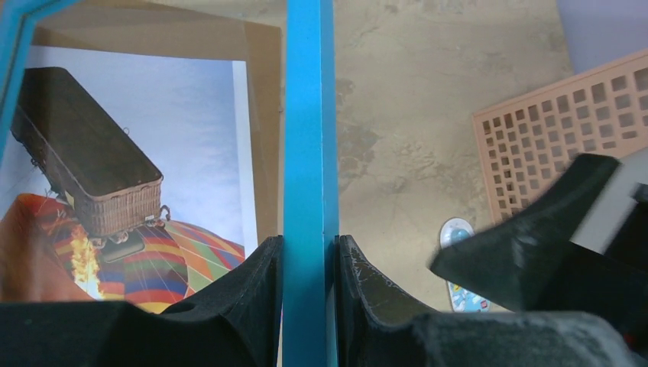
The brown backing board at 264,53 has a depth from the camera of 436mm.
Depth-wise, of the spot at pixel 499,201 and the spot at pixel 499,251, the nearer is the spot at pixel 499,251.
The distance between the lens and the spot at pixel 356,77 is 486mm.
The real-world distance between the spot at pixel 200,199 and the brown backing board at 264,53 is approximately 208mm.
From where the picture was taken, the spot at pixel 479,19 is about 585mm away.
The distance from the spot at pixel 499,201 to the spot at pixel 335,221 is 484mm.
The image puts the spot at pixel 200,199 at a depth of 393mm.
